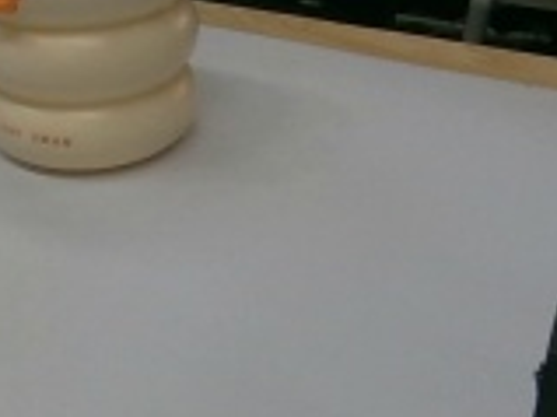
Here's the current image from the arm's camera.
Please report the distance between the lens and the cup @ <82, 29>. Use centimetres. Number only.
29.5
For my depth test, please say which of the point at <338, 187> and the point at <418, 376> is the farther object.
point at <338, 187>
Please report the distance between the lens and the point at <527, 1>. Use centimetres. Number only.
173.3
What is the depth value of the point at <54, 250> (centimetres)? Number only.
28.3
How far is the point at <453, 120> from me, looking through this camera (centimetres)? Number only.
39.3
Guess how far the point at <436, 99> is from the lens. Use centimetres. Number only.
41.3
